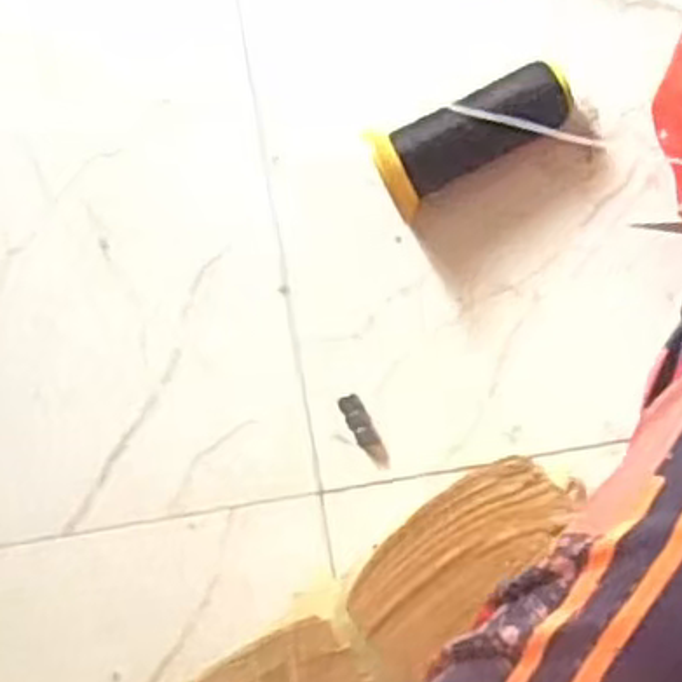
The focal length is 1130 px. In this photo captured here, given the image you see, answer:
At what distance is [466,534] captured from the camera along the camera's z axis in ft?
1.774

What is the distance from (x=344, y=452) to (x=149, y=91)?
0.903 feet

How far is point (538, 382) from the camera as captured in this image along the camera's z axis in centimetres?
70.1

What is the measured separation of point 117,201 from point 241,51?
12.9 centimetres

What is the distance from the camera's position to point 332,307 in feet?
2.418

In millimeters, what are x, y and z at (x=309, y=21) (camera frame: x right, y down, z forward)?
(-18, -206, 754)

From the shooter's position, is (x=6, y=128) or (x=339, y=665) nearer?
(x=339, y=665)

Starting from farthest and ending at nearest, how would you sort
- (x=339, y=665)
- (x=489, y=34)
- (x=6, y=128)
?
(x=6, y=128) > (x=489, y=34) > (x=339, y=665)

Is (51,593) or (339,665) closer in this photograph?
(339,665)

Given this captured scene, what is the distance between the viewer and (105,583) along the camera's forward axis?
76.6 centimetres

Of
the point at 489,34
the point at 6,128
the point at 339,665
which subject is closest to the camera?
the point at 339,665

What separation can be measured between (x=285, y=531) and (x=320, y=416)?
0.256ft

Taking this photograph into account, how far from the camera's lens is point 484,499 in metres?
0.539

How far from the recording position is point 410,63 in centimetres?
73.0

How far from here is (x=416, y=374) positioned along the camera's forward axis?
0.720m

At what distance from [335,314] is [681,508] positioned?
474 mm

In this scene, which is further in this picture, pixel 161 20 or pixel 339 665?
pixel 161 20

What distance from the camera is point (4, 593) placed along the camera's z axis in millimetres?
773

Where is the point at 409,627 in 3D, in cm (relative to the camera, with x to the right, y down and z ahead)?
(3.4, 14.0, 54.8)

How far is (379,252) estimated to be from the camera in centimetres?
72.8

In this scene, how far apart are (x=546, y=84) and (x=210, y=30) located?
235 millimetres

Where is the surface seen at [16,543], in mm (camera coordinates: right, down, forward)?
(-213, 135, 775)
